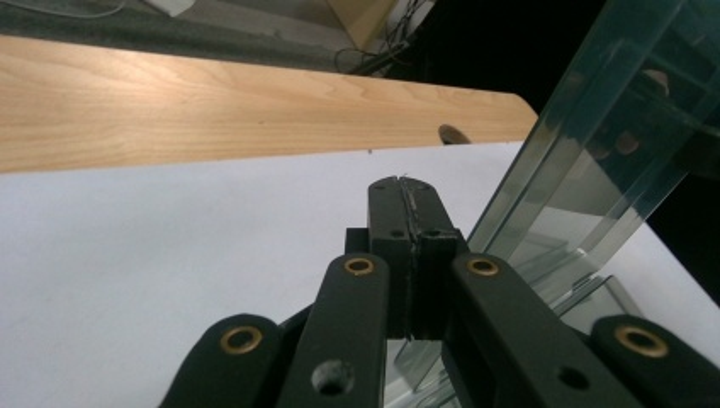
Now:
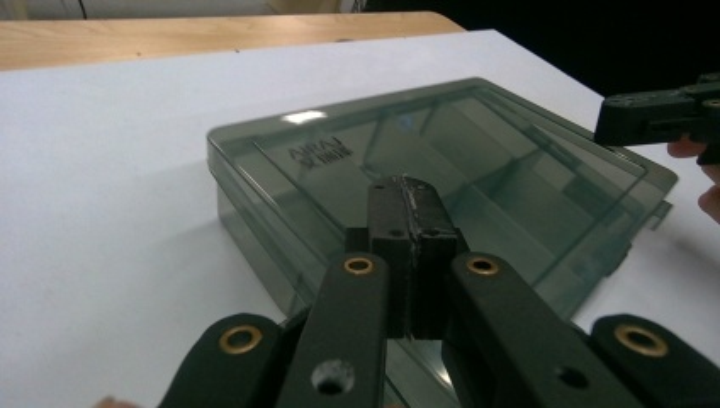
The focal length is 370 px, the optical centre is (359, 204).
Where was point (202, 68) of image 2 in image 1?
[340, 176]
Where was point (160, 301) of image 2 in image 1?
out of view
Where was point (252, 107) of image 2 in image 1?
hidden
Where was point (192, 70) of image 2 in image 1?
[330, 178]
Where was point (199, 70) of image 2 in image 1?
[337, 178]
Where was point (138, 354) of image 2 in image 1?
out of view
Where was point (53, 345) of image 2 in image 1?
out of view
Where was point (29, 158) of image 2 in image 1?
[180, 324]
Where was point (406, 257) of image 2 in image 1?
on the gripper
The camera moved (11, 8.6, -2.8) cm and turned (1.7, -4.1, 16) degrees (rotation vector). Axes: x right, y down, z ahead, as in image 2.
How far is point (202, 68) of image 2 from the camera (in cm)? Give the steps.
Same point in image 1: (340, 176)
Lens distortion: small
Corrected for the turn = (340, 176) rotated by (-1.7, 4.1, -16) degrees = (361, 190)
Parallax in x = 361 - 202 = 159 px
Pixels from centre = 361 - 359 = 2 px
Depth = (focal length * move right - pixels from centre * move ahead) / parallax = (370 * 11 - 2 * (-2.8)) / 159 = (4070 - (-5.6)) / 159 = 4075.6 / 159 = 25.6 cm
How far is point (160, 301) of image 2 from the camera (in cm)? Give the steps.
Same point in image 1: out of view, so can't triangulate
Estimated depth: about 14.2 cm
